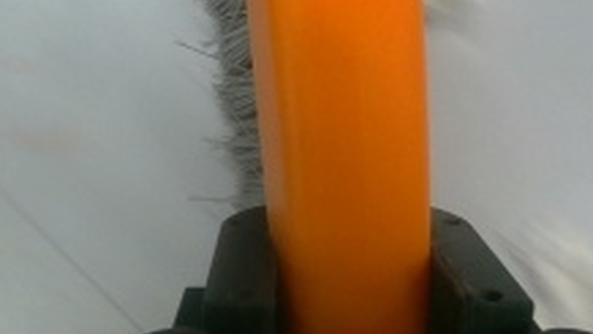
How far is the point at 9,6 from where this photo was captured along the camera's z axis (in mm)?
172

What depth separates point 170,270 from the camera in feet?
0.521

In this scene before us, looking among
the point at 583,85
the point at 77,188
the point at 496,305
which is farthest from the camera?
the point at 77,188

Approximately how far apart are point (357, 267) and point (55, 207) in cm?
11.3

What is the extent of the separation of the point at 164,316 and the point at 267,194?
8.2 cm

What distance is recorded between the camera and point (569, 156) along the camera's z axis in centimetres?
14.2

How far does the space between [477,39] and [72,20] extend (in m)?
0.109

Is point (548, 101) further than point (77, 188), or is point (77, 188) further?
point (77, 188)

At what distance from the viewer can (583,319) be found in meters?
0.139

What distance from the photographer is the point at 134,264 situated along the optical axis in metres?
0.161

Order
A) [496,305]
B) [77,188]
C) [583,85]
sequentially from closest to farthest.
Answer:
[496,305]
[583,85]
[77,188]

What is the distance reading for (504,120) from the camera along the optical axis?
14.6cm

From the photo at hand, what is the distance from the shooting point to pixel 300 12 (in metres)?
0.079

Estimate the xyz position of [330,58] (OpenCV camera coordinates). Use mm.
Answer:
(4, -14, 80)

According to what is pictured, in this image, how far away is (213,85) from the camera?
0.160 m

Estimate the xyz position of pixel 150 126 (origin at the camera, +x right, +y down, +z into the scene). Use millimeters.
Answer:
(-40, -11, 162)

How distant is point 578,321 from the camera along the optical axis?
140 millimetres

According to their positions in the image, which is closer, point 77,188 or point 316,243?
point 316,243

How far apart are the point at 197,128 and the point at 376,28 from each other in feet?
0.291

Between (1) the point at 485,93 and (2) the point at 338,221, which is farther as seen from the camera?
(1) the point at 485,93

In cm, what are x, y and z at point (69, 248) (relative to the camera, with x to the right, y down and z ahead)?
(-6.4, 2.3, 16.5)
